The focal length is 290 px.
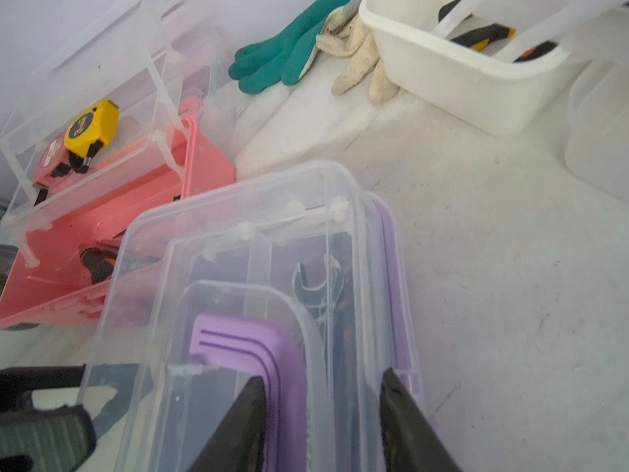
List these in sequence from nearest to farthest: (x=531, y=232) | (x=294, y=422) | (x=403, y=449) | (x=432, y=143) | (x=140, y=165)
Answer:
(x=403, y=449) < (x=294, y=422) < (x=531, y=232) < (x=432, y=143) < (x=140, y=165)

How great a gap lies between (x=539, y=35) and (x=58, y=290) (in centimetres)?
52.7

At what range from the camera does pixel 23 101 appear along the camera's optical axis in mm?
431

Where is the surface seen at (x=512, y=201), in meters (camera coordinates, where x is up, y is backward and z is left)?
(0.024, -0.205, -0.144)

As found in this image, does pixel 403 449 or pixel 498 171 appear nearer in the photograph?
pixel 403 449

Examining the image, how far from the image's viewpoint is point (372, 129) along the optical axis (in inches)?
11.13

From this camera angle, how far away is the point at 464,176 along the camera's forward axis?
22.7cm

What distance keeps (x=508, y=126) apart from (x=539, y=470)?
7.95 inches

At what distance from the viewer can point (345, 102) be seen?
1.022 feet

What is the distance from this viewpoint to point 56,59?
396 millimetres

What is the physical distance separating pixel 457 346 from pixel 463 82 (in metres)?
0.170

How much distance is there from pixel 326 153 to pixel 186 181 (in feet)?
0.449

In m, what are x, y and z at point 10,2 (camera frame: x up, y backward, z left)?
(0.258, -0.341, 0.360)

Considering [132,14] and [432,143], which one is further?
[132,14]

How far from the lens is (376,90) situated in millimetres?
284

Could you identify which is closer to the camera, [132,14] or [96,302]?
[96,302]

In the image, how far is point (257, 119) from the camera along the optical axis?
0.369 metres

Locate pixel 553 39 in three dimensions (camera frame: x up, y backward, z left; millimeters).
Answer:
(97, -147, -126)

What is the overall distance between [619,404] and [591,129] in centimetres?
13.8

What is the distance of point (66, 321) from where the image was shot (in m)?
0.319

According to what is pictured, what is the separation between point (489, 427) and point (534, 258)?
102 mm

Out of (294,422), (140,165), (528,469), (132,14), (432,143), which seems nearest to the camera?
(294,422)

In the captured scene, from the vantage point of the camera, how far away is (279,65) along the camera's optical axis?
0.355 m
